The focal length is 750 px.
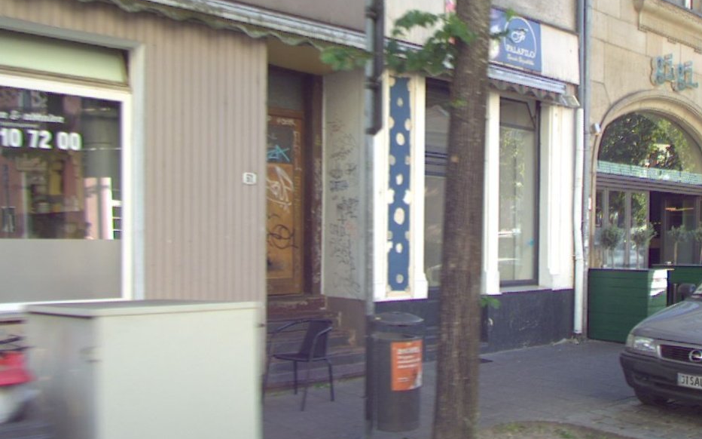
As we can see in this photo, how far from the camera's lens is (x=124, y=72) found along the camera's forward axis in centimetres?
686

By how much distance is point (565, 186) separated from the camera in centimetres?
1056

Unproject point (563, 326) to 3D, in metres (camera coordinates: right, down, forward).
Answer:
(3.01, 1.47, 10.42)

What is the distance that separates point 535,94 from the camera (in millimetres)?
10554

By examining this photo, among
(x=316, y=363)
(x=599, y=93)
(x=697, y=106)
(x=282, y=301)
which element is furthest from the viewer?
(x=697, y=106)

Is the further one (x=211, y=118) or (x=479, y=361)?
(x=479, y=361)

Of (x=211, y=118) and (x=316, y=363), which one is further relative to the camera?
(x=316, y=363)

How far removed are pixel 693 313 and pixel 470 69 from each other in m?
3.43

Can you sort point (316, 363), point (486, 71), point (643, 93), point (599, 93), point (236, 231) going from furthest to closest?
1. point (643, 93)
2. point (599, 93)
3. point (316, 363)
4. point (236, 231)
5. point (486, 71)

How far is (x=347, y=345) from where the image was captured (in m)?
8.03

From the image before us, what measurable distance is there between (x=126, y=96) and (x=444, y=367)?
13.9 feet

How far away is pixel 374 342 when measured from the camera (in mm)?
4863

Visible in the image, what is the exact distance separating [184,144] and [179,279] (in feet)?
3.83

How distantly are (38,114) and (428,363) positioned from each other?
4737 mm

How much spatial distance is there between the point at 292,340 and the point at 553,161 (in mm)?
4744

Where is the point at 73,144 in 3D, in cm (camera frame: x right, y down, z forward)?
(-234, -61, 644)

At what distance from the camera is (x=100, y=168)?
6.99 metres

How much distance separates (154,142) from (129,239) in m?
0.87

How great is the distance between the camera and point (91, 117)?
22.7ft

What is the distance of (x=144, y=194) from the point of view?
6.57 m

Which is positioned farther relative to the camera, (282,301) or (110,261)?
(282,301)

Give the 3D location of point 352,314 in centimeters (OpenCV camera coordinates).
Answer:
(1, 105, 848)

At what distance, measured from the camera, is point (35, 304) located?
6.24 metres
